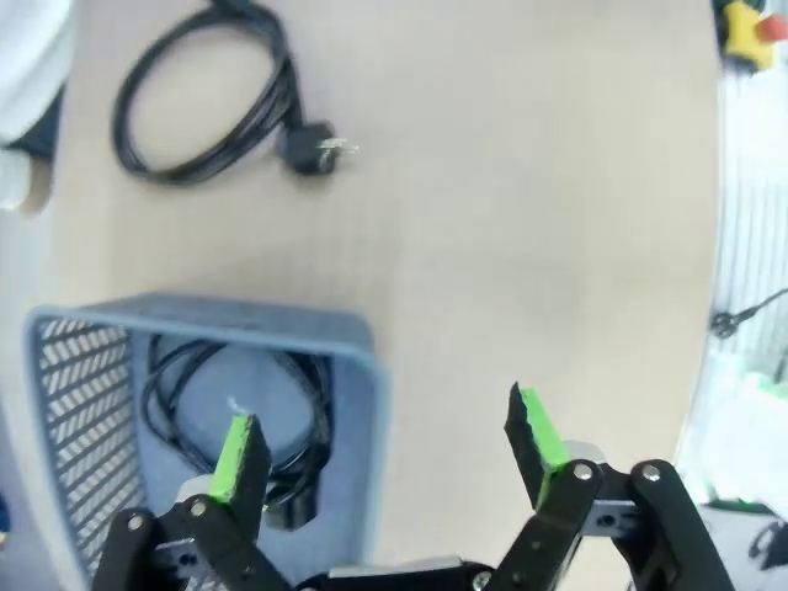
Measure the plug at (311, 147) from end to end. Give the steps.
Physical size ≈ 3.9 cm
Endpoints: (290, 168), (332, 128)
Size in the image = √((332 - 290)² + (168 - 128)²) = 58 px
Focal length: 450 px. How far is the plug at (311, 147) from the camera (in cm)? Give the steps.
Distance from the camera = focal length × physical size / size in the image = 450 × 3.9 / 58 = 30.3 cm
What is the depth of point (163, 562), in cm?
8.3
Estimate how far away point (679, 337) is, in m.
0.34
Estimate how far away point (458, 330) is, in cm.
33.7
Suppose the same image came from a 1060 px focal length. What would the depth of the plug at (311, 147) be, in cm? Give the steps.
Distance from the camera = focal length × physical size / size in the image = 1060 × 3.9 / 58 = 71.3 cm
